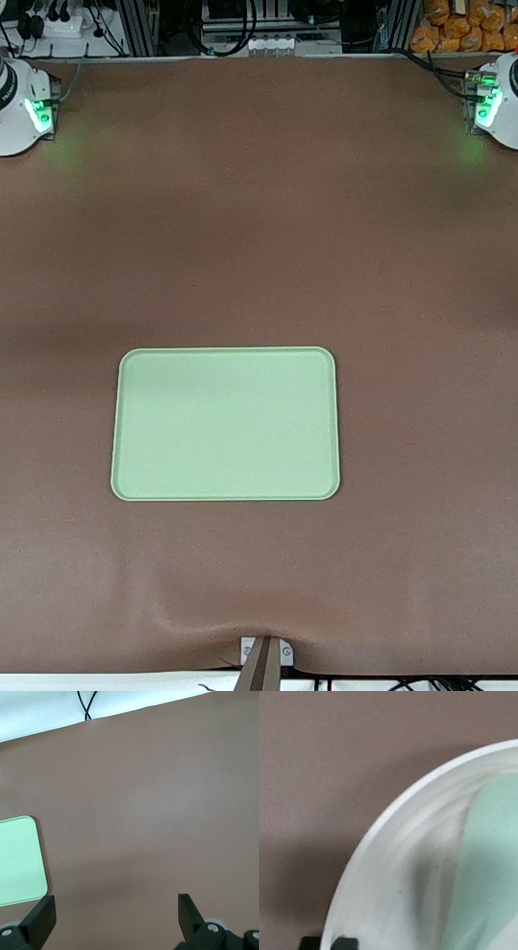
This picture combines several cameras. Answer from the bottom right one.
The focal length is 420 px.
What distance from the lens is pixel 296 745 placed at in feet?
0.586

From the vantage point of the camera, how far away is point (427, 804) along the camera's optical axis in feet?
0.560

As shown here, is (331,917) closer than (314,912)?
Yes

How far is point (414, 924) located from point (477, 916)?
2.6cm

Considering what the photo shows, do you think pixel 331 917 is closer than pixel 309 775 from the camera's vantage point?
Yes

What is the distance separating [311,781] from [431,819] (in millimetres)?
54

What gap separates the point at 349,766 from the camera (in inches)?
7.18

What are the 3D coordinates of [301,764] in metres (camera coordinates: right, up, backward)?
(-0.038, 0.024, -0.178)

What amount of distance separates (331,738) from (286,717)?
22mm

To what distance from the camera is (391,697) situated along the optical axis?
0.190 m

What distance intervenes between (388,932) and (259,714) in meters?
0.108

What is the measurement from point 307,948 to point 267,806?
0.062 meters

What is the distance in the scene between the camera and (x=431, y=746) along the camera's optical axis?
0.191 m

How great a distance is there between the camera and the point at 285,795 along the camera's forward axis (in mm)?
175

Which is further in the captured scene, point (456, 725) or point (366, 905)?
point (456, 725)

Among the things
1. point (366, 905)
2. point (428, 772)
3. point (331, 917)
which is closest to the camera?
point (331, 917)

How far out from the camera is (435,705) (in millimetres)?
194

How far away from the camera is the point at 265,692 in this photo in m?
0.178

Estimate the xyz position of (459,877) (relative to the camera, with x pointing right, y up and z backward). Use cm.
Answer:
(2.9, -2.4, -17.5)

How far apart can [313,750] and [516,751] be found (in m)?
0.084

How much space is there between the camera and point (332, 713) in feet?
0.603

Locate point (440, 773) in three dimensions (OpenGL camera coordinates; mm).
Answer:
(19, 18, -159)

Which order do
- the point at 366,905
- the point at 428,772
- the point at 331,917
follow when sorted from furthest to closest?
the point at 428,772 > the point at 366,905 > the point at 331,917
